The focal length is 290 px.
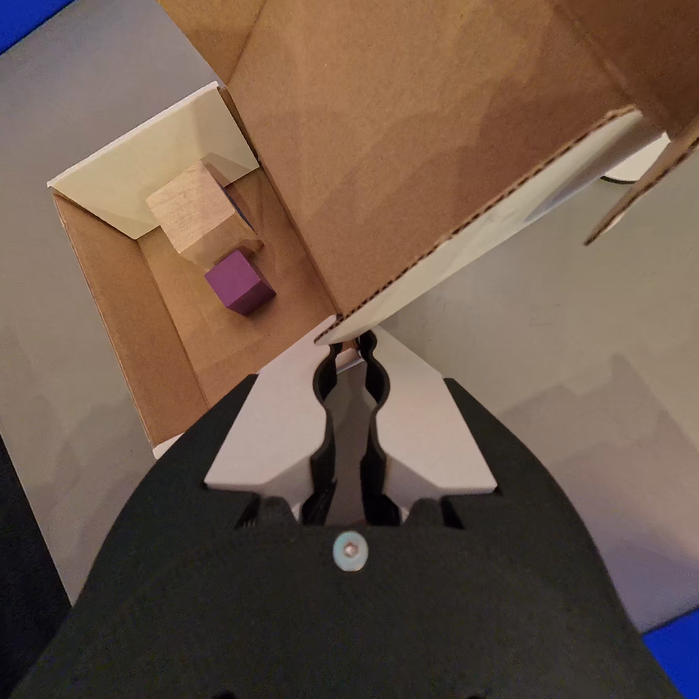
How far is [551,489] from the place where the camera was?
63 millimetres

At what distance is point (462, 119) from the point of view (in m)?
0.091

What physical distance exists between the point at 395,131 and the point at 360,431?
0.478 ft

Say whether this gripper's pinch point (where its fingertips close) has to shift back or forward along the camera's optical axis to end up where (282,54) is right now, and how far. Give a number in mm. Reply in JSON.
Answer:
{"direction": "back", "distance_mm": 29}

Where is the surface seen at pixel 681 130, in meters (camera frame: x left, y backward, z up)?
(-0.072, -0.063, 0.047)

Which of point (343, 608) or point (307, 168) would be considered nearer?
point (343, 608)

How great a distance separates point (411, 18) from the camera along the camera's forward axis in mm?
95

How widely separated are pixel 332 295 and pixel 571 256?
146mm

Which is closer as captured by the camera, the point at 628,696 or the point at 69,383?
the point at 628,696

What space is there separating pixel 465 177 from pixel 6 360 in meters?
0.313

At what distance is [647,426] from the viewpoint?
0.157 metres

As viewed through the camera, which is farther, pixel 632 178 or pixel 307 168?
pixel 632 178

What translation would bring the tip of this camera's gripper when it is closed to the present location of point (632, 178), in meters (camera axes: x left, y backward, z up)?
(-0.161, -0.015, 0.083)

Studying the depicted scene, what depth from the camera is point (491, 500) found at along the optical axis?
62 mm

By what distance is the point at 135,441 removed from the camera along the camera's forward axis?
0.193 metres

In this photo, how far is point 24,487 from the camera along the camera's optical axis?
199 mm

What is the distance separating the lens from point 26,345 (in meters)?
0.210

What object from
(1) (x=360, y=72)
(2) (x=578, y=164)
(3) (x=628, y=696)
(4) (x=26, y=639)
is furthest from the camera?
(4) (x=26, y=639)

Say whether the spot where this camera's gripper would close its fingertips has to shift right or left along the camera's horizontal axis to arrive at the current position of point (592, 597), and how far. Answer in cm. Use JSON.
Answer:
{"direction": "right", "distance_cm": 3.9}

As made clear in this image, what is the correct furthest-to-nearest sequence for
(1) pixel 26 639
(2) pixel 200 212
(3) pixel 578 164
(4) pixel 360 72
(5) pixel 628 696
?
(1) pixel 26 639, (2) pixel 200 212, (4) pixel 360 72, (3) pixel 578 164, (5) pixel 628 696

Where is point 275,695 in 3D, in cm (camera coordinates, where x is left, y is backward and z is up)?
(0.9, -3.6, -4.3)

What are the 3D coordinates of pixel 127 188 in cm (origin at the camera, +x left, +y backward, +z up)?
(12.8, -16.9, 9.2)

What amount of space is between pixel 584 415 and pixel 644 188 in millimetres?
133

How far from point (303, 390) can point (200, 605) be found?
0.175 feet

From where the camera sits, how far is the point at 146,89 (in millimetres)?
220

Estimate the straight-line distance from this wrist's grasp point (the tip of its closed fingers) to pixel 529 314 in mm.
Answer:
106

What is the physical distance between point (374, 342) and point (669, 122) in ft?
0.300
